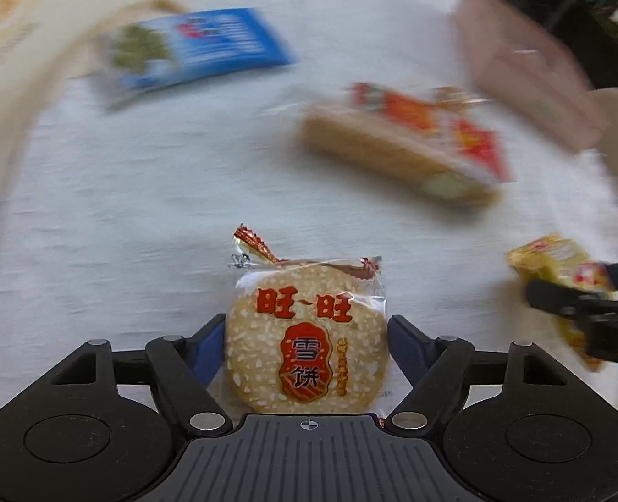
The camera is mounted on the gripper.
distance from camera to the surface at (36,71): 15.9 cm.
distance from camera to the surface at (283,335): 12.3 cm.
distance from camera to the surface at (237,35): 21.4 cm.
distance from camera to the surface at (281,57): 22.4 cm.
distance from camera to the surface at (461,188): 21.1 cm.
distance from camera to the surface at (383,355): 12.8 cm.
